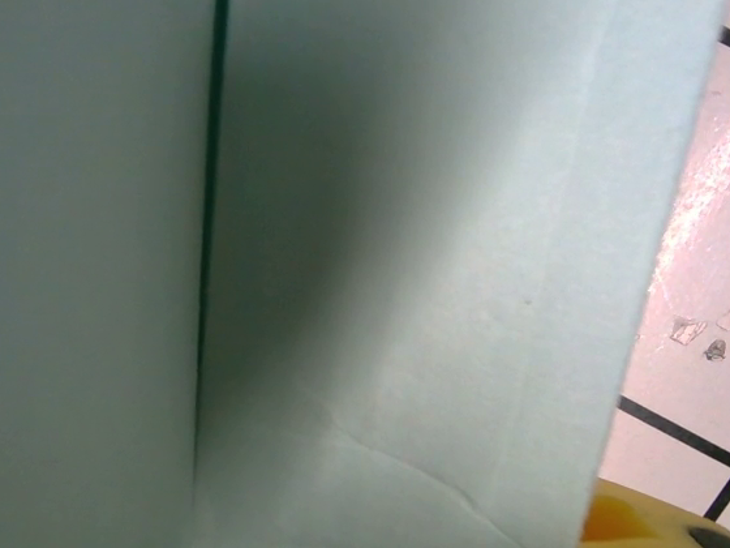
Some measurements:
(1) Between the spot at pixel (655, 335) and the spot at pixel (464, 24), which is further from where the shot was taken? Answer in a sentence.
Solution: Of the spot at pixel (464, 24) and the spot at pixel (655, 335), the more distant from the viewpoint is the spot at pixel (655, 335).
(2) The spot at pixel (314, 467) or the spot at pixel (665, 369), farther from camera? Answer in a sentence.
Solution: From the camera's viewpoint, the farther of the spot at pixel (314, 467) and the spot at pixel (665, 369) is the spot at pixel (665, 369).
(3) Estimate depth: the spot at pixel (565, 97). Roughly is fine. Answer in a sentence.
Solution: The distance between the camera and the spot at pixel (565, 97) comes out to 49 mm.
(4) Find the depth of the spot at pixel (275, 295). Roughly is fine. Answer in a sentence.
Solution: The camera is separated from the spot at pixel (275, 295) by 53 mm.
(5) How far is the spot at pixel (451, 264) from me, looking through this camera? Roughly is fine. Answer in a sentence.
Solution: The depth at the spot at pixel (451, 264) is 52 mm.
